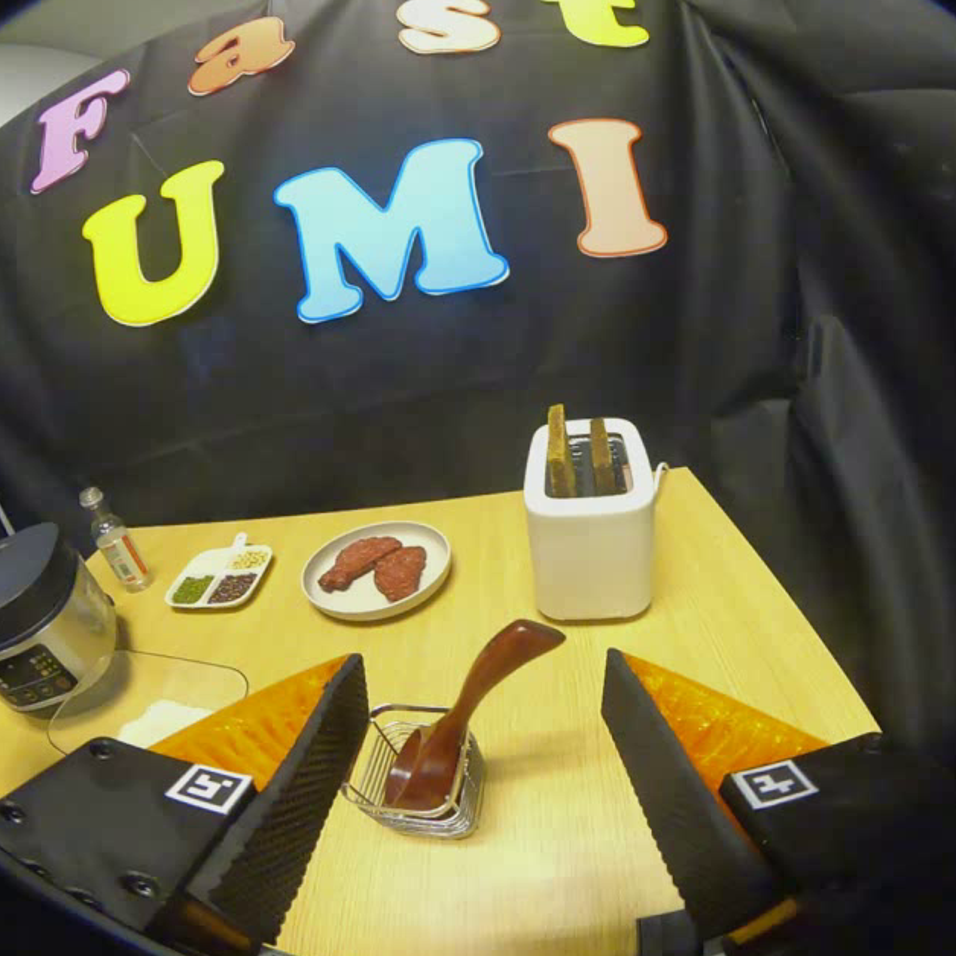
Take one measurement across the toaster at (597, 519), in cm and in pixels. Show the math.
True size: about 11.5 cm
Opposite edges: (527, 519), (653, 519)
Size in pixels = 653 - 527 = 126 px
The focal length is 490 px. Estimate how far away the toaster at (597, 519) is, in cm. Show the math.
Depth = focal length * true size / size in pixels = 490 * 11.5 / 126 = 44.7 cm
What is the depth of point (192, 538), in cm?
79.8
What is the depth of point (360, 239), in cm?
72.4
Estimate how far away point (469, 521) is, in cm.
71.4
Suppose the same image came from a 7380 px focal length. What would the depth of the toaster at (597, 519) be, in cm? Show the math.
Depth = focal length * true size / size in pixels = 7380 * 11.5 / 126 = 673.6 cm
